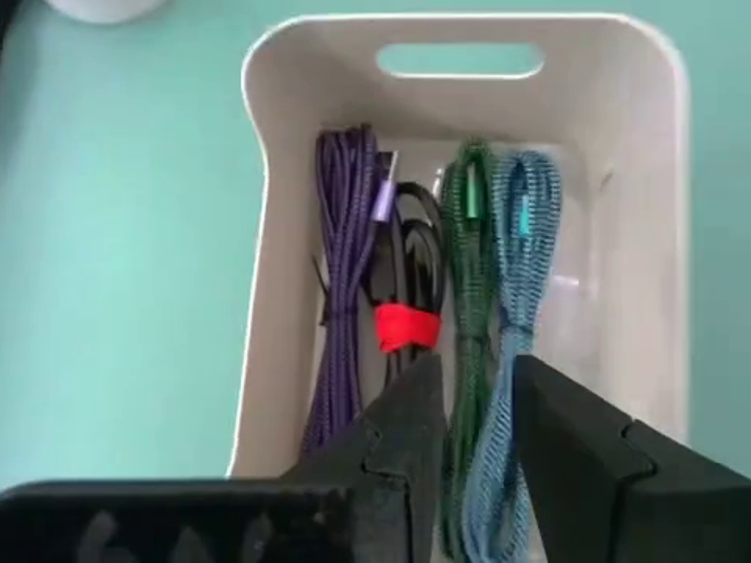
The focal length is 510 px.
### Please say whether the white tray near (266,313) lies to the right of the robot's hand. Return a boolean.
False

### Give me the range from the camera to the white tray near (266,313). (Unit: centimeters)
Roughly 18.9 cm.

